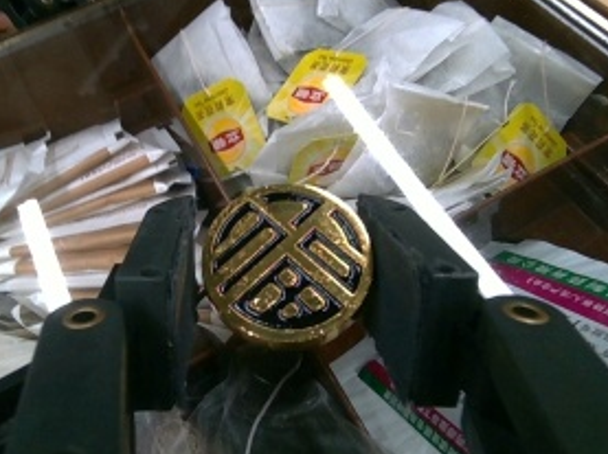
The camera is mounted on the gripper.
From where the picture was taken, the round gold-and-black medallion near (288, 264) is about 4 inches away.
